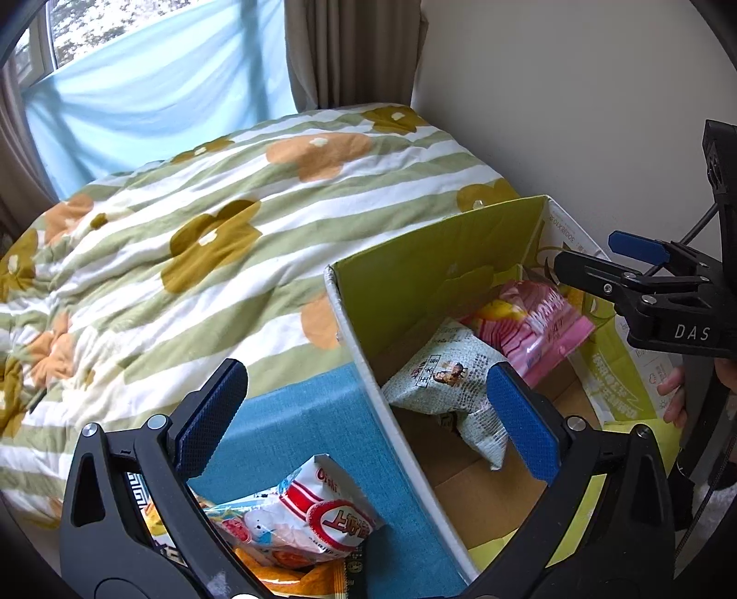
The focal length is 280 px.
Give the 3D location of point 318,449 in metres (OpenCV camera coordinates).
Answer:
(-0.046, 0.155, 0.229)

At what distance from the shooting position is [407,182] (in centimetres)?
71.5

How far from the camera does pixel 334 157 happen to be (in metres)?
0.73

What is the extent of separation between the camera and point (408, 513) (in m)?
0.20

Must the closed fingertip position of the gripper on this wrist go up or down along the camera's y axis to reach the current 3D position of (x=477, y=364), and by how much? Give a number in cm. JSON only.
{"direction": "down", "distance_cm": 2.8}

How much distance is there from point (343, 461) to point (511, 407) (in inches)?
7.66

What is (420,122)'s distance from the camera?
90.7 cm

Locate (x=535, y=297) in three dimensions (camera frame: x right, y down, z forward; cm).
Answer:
(16.6, 1.5, 24.7)

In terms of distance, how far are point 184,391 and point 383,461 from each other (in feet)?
1.23

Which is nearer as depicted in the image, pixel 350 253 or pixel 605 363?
pixel 605 363

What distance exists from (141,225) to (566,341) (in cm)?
90.1

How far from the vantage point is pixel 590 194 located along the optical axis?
58.5cm

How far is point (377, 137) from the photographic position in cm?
78.5

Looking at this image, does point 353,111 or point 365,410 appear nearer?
point 365,410

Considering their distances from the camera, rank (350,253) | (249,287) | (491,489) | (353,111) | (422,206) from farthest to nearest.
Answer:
1. (353,111)
2. (422,206)
3. (350,253)
4. (249,287)
5. (491,489)

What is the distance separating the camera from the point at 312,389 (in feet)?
0.90

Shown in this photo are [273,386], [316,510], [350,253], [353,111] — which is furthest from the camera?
[353,111]

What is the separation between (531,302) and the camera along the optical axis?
0.24 m

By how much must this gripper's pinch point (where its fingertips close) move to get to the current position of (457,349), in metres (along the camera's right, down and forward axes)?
(0.072, 0.019, 0.086)

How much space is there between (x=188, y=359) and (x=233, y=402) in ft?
1.43

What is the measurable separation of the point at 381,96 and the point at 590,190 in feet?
3.21

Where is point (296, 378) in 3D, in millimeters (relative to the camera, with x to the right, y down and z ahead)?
(-110, 148, 413)

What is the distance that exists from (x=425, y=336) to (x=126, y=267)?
0.72m

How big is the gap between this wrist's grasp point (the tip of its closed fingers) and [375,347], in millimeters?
137

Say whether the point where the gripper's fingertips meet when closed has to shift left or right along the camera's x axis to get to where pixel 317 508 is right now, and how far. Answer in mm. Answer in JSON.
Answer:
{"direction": "left", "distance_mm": 34}

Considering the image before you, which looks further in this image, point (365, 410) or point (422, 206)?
point (422, 206)

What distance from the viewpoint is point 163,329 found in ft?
1.50
